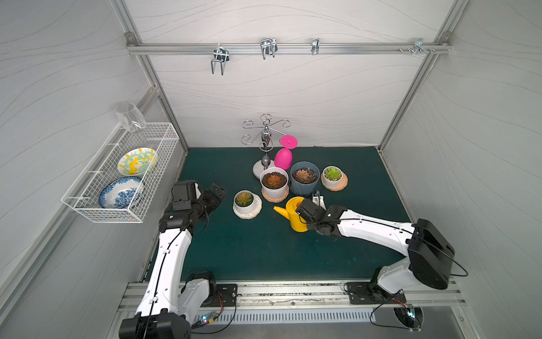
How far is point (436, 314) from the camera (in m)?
0.72
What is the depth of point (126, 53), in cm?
78.7
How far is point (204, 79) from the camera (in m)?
0.95
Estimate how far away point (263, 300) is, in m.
0.74
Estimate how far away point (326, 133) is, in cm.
120.6
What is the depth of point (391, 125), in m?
1.14
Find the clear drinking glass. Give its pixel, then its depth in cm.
(130, 118), 71.6 cm
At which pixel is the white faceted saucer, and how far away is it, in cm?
(258, 208), 98.3 cm
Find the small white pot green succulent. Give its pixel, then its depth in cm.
(332, 175), 98.3 cm
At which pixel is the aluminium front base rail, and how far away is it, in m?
(293, 295), 0.762 m
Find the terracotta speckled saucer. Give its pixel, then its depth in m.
(273, 200), 0.998 m
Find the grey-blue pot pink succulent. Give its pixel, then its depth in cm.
(304, 175), 98.0 cm
